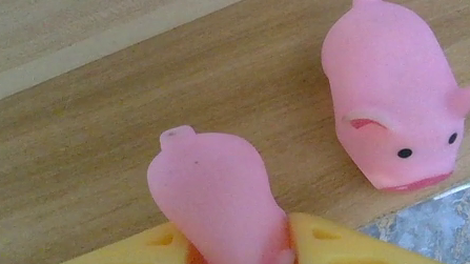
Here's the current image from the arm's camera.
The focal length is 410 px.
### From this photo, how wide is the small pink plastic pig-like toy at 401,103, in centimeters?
4.3 cm.

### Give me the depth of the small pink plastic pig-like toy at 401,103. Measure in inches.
3.6 in.

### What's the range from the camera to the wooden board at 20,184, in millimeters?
121 mm.

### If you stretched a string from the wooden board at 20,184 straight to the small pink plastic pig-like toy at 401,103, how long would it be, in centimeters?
10.8 cm.

